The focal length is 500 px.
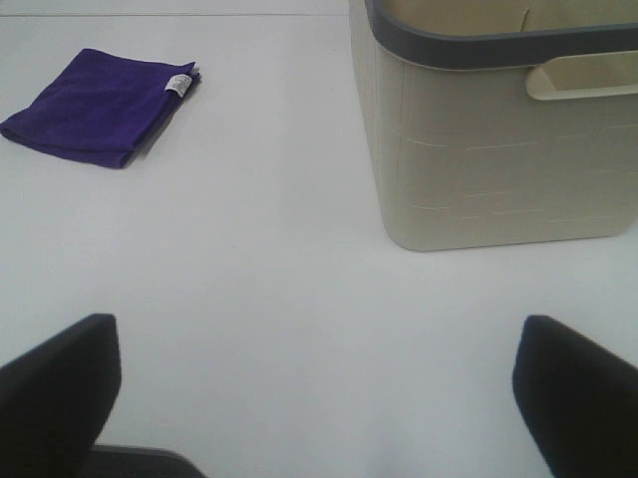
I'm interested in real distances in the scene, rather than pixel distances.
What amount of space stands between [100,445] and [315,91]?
414 millimetres

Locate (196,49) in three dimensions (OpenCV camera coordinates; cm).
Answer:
(-15.9, -22.4, 65.0)

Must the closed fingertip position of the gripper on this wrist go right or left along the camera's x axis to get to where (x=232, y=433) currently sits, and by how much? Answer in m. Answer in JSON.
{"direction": "left", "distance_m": 0.059}

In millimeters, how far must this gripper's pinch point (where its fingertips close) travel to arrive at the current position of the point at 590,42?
231

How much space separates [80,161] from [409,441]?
417 mm

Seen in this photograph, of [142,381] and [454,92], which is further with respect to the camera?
[142,381]

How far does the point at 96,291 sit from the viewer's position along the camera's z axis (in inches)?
16.54

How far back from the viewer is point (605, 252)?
1.367 ft

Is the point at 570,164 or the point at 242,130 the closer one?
the point at 570,164

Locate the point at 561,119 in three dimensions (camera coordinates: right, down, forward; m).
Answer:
(0.144, -0.061, 0.300)

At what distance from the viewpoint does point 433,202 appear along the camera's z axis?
0.364m

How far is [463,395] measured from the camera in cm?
34.8

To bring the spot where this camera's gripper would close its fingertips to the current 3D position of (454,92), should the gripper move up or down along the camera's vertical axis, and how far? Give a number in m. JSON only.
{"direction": "up", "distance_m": 0.104}

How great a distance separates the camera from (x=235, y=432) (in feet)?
1.119

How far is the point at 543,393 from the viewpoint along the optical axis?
0.110 meters

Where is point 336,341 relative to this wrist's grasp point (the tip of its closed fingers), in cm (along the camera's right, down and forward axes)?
(1.3, 5.9, 25.9)

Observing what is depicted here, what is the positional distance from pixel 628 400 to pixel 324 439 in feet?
0.919

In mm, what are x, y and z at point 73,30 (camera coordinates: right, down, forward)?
(-339, -264, 694)

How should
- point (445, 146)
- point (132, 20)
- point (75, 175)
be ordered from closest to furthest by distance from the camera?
point (445, 146) → point (75, 175) → point (132, 20)

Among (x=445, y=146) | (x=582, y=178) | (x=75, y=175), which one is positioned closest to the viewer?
(x=445, y=146)

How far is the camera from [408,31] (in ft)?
0.851

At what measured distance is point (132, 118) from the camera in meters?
0.550

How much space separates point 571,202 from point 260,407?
0.890 ft

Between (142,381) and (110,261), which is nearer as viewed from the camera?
(142,381)

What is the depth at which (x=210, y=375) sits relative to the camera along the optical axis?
367 millimetres

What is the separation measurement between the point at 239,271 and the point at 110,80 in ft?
1.094

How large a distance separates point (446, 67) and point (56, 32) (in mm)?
632
